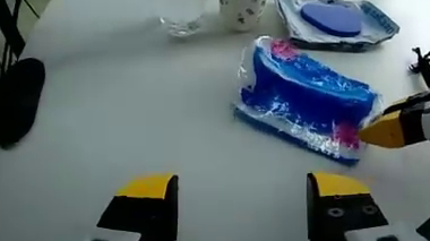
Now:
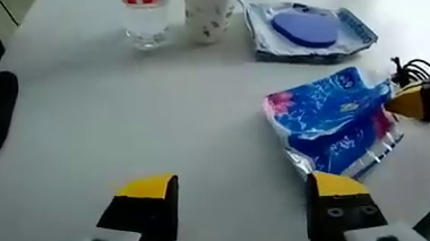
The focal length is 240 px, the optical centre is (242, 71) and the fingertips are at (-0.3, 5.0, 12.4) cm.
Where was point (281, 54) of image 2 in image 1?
[313, 42]
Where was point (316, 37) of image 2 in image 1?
[343, 27]
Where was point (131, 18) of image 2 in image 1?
[168, 4]
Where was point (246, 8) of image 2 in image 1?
out of view
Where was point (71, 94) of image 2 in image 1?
[103, 81]
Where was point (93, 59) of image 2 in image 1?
[125, 46]
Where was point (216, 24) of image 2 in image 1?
[251, 11]
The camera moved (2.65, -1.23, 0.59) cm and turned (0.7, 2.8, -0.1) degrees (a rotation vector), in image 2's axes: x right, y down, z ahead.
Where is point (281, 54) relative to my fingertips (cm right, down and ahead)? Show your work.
In image 1: (313, 42)
Lens distortion: too large to triangulate
Depth ≈ 28.8 cm
Right of the camera = (x − centre x) × depth ÷ focal length = (281 − 242) × 28.8 ÷ 240 = 4.7 cm
Down from the camera = (y − centre y) × depth ÷ focal length = (54 − 71) × 28.8 ÷ 240 = -2.0 cm
Offset = (right, down, depth) − fingertips = (4.7, -2.0, 28.8) − (-0.3, 5.0, 12.4) = (5.0, -7.0, 16.4) cm
Would closing now pinch that exact spot? no
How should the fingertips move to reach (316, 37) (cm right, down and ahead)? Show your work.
In image 1: (343, 27)
Lens distortion: too large to triangulate
Depth ≈ 32.6 cm
Right of the camera ≈ 10.4 cm
Down from the camera ≈ -4.8 cm
Offset = (right, down, depth) − fingertips = (10.4, -4.8, 32.6) − (-0.3, 5.0, 12.4) = (10.7, -9.8, 20.2) cm
Would closing now pinch that exact spot? no
